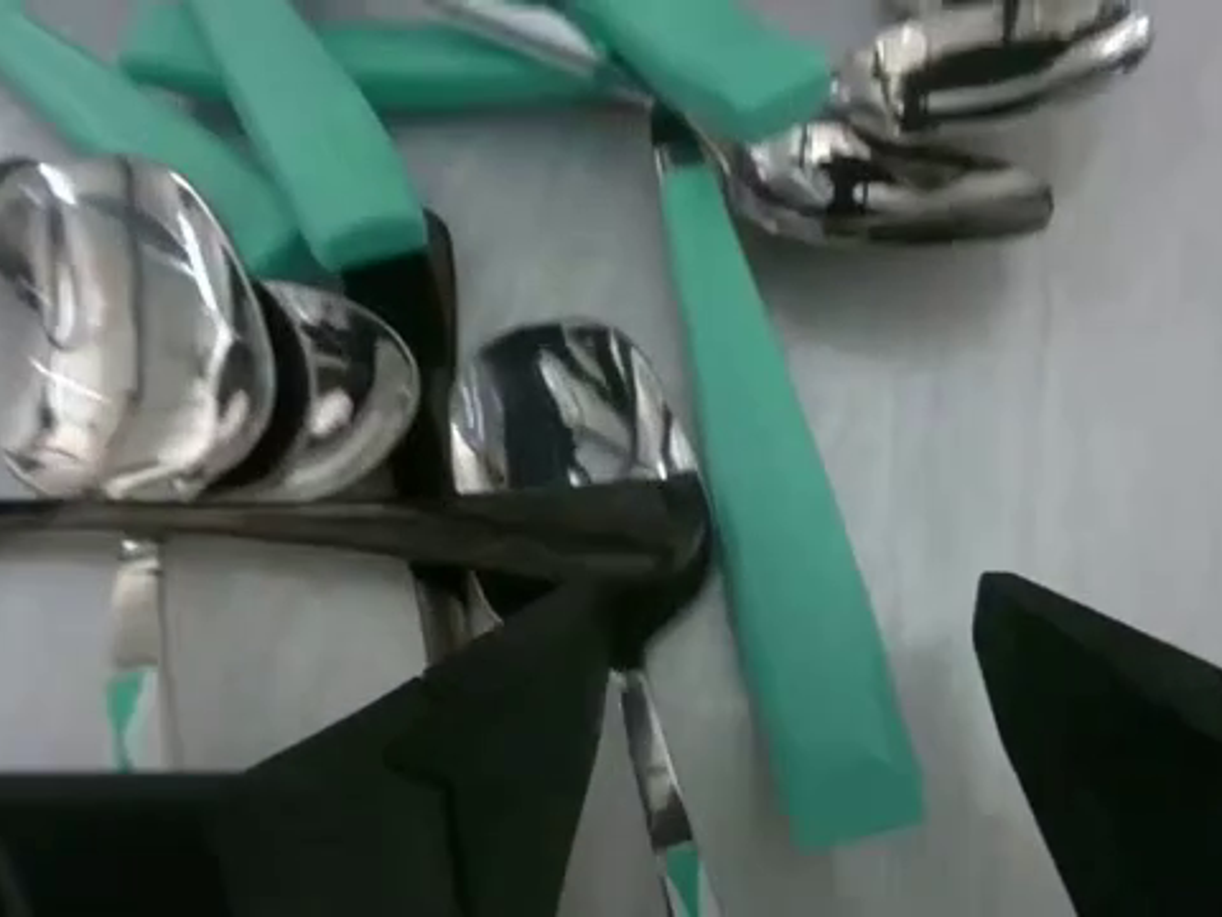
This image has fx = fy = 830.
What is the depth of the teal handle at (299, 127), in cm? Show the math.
True size ≈ 1.9 cm
Endpoints: (257, 151), (360, 95)
Apparent size = √((360 - 257)² + (151 - 95)²) = 117 px
Distance = focal length · true size / apparent size = 830 · 1.9 / 117 = 13.5 cm
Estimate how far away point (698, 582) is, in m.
0.120
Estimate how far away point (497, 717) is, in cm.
6.7
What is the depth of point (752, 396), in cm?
12.9
